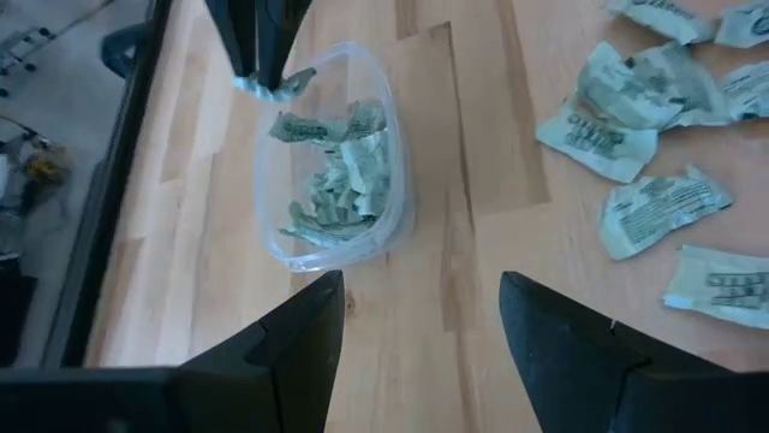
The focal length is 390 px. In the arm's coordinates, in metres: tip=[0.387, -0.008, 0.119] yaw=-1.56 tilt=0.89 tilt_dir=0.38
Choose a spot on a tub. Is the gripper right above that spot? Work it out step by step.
Tub: at (337, 168)
Where the gripper would land: (496, 346)
Error right in the image: about -0.070 m
Error up in the image: about 0.098 m
Image right, in the arm's axes = (cos(yaw), sin(yaw)) = (cos(-1.56), sin(-1.56)) = (0.011, -1.000)
Image up, in the arm's axes = (-sin(yaw), cos(yaw)) = (1.000, 0.011)
Move = error right * image right + error up * image up = -0.070 * (0.011, -1.000) + 0.098 * (1.000, 0.011) = (0.097, 0.071) m
Target = tip + move = (0.387, -0.008) + (0.097, 0.071) = (0.484, 0.063) m
Length of the move = sqrt(0.097^2 + 0.071^2) = 0.120 m
Lined up (within 0.02 m)? 0.120 >= 0.02, so no
